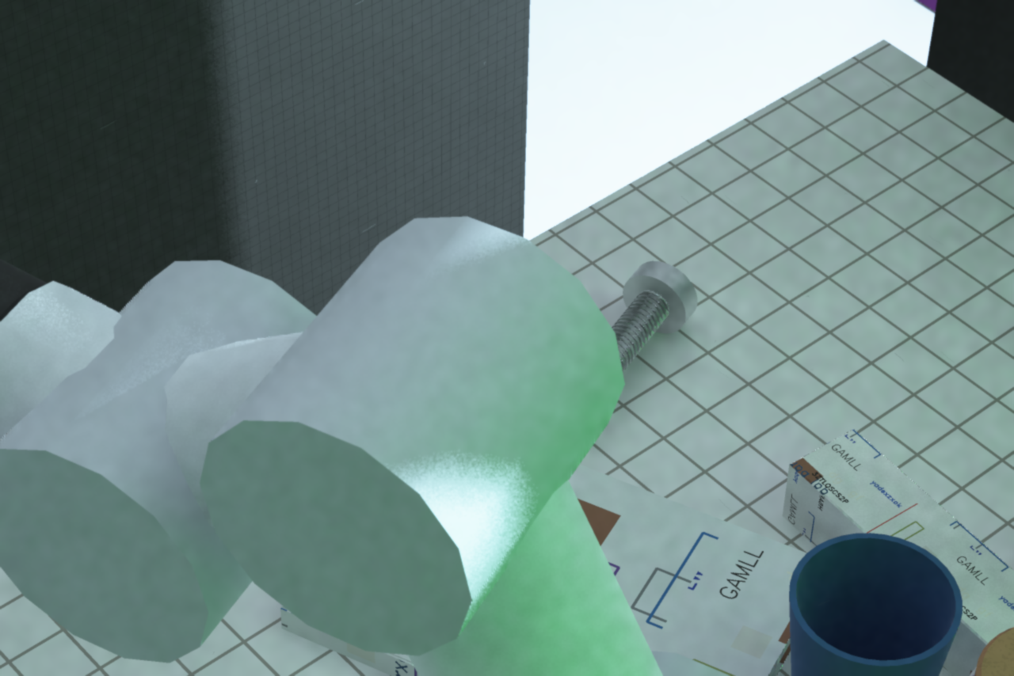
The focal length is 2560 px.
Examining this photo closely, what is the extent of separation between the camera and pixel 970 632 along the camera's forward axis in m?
1.18

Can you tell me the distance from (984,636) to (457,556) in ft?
1.45

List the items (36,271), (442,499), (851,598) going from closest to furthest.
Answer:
(442,499) → (851,598) → (36,271)

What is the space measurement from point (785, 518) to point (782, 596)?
0.213ft

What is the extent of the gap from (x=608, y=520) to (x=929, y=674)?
20.9cm

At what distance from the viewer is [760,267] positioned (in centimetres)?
140.7

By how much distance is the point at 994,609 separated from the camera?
1.18 m

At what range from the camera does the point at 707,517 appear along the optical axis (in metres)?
1.25

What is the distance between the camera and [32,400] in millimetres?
918

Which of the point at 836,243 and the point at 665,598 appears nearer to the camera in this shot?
the point at 665,598

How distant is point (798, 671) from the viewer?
112.2 cm

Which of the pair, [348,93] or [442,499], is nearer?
[442,499]

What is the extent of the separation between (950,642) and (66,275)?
78.4cm

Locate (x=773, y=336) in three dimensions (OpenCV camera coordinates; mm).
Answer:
(142, -1, 1368)

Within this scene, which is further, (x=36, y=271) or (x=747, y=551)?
(x=36, y=271)

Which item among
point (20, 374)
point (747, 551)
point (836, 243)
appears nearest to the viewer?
point (20, 374)

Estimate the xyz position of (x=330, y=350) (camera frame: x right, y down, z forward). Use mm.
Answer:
(-57, 4, 829)

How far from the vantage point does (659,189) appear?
1453 mm

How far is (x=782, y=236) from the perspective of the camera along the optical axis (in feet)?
4.68

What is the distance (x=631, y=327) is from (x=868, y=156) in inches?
8.91

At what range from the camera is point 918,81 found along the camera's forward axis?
1528 millimetres

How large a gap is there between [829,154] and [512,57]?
1.494 ft

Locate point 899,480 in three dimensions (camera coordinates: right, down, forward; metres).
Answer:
(0.190, 0.069, 1.241)
